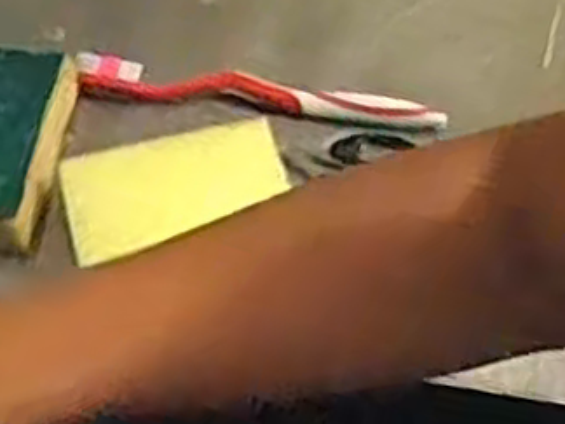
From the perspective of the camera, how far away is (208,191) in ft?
1.863

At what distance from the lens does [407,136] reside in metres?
0.609

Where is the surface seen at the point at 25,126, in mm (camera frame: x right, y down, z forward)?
(-121, -40, 578)

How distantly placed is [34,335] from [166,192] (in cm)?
16.3

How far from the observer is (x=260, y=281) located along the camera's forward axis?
399 millimetres

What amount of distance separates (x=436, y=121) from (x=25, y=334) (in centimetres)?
26.8

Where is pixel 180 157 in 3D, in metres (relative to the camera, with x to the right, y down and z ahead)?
(-0.047, -0.025, 0.565)

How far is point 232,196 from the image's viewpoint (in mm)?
570

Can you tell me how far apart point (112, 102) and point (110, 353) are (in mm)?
229

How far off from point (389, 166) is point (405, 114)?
0.194 metres

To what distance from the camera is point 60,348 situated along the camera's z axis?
0.407 meters

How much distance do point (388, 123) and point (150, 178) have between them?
125 mm

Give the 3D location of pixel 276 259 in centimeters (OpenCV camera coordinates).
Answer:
(-0.2, 1.5, 39.9)

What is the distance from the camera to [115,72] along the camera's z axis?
0.608 m

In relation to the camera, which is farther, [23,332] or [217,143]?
[217,143]

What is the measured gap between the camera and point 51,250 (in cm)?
56.0

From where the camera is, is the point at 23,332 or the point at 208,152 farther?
the point at 208,152

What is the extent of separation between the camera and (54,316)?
415 mm

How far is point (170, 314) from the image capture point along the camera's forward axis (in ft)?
1.320

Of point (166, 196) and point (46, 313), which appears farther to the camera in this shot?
point (166, 196)

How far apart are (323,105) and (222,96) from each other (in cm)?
5.1
